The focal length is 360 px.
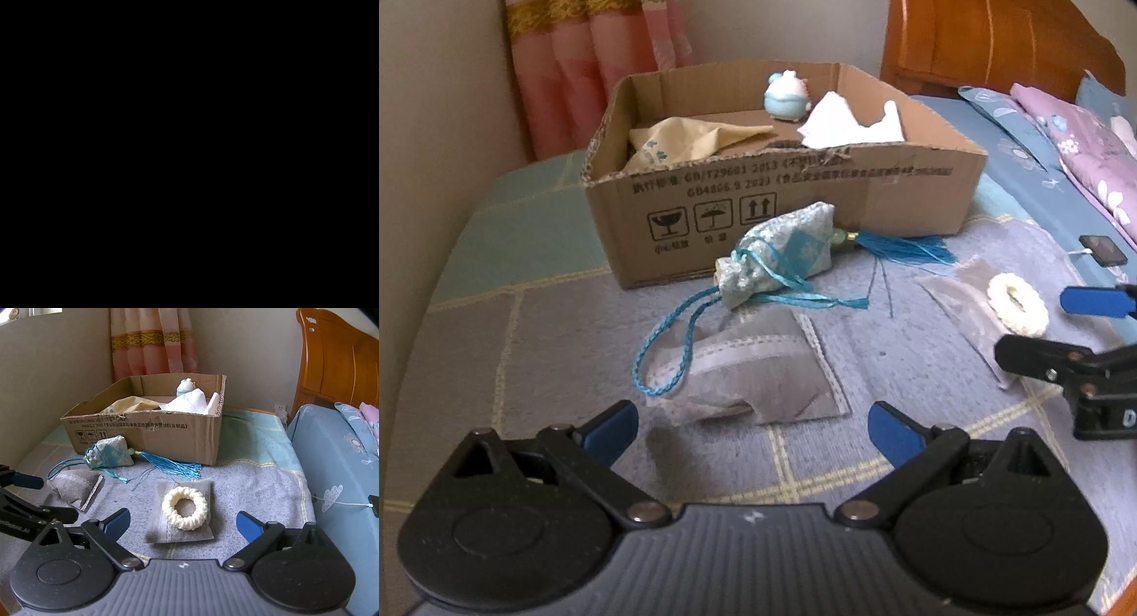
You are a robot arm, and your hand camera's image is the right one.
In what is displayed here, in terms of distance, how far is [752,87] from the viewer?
1.156 feet

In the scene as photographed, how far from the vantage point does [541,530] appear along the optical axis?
47 millimetres

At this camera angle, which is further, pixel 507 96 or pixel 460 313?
pixel 507 96

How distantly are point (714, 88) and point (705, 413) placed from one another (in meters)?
0.347

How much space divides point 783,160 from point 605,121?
0.140 m

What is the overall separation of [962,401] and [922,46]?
1.047 meters

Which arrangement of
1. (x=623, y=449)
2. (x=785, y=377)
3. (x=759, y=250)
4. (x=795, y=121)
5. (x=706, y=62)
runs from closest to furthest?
(x=623, y=449) < (x=785, y=377) < (x=759, y=250) < (x=795, y=121) < (x=706, y=62)

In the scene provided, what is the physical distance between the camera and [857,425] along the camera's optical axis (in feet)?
0.528

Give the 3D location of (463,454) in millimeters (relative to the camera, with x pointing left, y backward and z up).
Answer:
(75, -64, -37)

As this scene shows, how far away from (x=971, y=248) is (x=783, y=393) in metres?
0.198

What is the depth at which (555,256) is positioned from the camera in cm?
23.4

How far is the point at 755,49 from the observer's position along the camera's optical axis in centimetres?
84.7

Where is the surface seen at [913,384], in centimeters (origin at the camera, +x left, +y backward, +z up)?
(-8.1, -17.5, -3.9)

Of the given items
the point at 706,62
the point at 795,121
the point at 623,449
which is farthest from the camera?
the point at 706,62

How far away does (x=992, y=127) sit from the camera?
0.767 m

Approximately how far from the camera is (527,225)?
0.856 ft

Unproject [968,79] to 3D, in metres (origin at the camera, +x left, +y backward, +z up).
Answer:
(-0.662, -0.836, 0.727)

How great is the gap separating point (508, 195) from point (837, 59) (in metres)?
1.035

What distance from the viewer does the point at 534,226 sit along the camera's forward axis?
0.259m

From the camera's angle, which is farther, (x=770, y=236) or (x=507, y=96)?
(x=507, y=96)

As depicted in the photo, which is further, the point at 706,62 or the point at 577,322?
the point at 706,62

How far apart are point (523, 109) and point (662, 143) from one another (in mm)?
475

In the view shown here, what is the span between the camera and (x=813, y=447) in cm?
15.4
